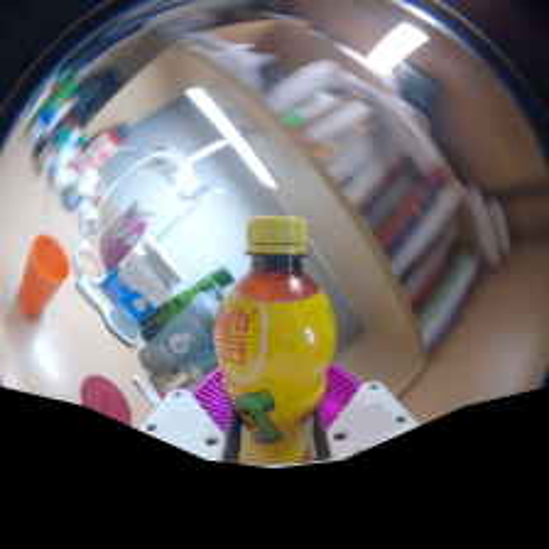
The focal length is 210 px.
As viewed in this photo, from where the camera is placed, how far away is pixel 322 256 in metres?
0.535

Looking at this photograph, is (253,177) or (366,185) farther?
(253,177)

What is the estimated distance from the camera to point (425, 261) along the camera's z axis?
340mm

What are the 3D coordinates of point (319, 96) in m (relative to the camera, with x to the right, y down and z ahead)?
(0.091, -0.365, 0.319)

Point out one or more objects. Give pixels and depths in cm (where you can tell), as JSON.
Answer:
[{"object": "green-and-white box", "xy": [187, 295]}, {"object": "pale table", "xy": [99, 332], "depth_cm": 26.8}, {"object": "orange cup", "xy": [42, 273]}, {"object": "yellow cap", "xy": [278, 236]}, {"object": "bottle", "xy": [273, 344]}]

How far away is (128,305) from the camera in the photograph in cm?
37.4

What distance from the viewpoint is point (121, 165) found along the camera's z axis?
1.756ft

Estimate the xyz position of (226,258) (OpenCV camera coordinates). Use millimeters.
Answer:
(-151, -45, 646)

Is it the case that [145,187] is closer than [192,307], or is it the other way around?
[192,307]

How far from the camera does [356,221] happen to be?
0.298m

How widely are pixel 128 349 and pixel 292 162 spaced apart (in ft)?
1.513

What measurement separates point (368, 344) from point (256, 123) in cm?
60.2

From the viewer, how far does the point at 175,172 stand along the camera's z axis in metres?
0.594

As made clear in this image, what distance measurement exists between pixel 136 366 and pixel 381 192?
574mm

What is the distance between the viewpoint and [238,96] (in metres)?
0.278

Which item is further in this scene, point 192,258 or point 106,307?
point 192,258

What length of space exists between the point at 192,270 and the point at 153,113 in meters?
0.655

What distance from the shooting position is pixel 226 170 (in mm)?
625
